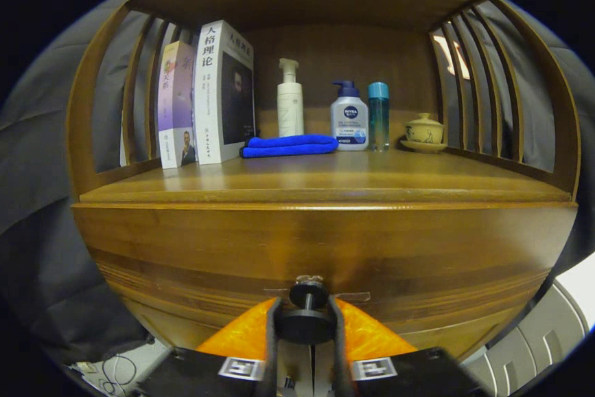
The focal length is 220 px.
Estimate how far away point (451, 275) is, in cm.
13.2
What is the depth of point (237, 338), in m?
0.085
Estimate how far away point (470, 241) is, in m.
0.123
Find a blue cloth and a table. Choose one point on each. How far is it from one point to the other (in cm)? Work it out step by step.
Blue cloth: at (289, 146), depth ≈ 29.5 cm
Table: at (318, 179), depth ≈ 15.1 cm
Gap across the image ≈ 8.5 cm
Depth gap = 29.5 - 15.1 = 14.4 cm
Distance = √(gap across the image² + depth gap²) = √(8.5² + 14.4²) = 16.7 cm
